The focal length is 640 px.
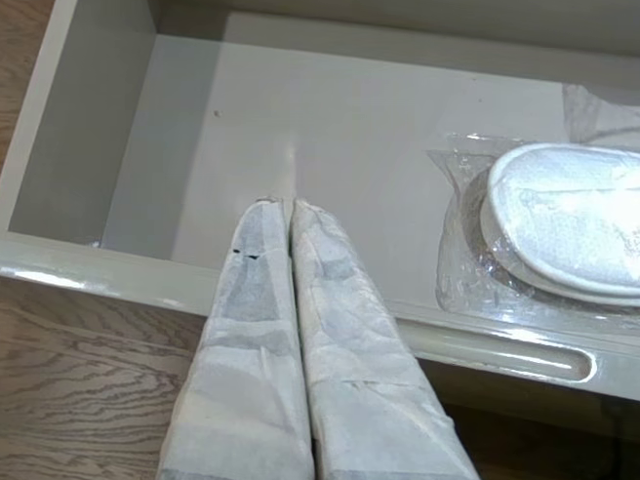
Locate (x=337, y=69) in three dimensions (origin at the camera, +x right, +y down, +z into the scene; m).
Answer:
(0.012, -0.149, 0.566)

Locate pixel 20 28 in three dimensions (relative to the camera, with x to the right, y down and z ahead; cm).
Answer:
(-51.4, -36.3, 102.7)

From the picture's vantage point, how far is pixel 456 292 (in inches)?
20.31

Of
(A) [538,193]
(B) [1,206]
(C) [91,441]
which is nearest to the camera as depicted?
(B) [1,206]

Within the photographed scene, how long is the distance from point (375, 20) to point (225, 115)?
6.04 inches

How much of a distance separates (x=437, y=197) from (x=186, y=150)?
0.215 metres

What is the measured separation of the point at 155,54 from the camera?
1.861ft

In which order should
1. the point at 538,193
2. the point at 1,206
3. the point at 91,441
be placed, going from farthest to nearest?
the point at 91,441, the point at 538,193, the point at 1,206

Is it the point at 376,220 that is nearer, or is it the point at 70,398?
the point at 376,220

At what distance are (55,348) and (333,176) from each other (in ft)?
1.816

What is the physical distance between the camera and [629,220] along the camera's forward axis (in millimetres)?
494

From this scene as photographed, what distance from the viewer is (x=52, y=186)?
1.378ft

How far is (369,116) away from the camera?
55.6 cm

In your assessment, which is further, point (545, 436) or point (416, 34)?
point (545, 436)

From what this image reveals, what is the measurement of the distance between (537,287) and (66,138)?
36.0 centimetres

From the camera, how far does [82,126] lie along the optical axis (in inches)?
17.82

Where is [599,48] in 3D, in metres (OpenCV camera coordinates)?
(0.228, -0.159, 0.566)

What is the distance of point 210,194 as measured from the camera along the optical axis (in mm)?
533

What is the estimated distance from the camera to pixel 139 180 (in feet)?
1.752

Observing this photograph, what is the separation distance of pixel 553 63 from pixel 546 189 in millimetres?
136

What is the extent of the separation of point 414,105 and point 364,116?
43 millimetres

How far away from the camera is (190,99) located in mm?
556
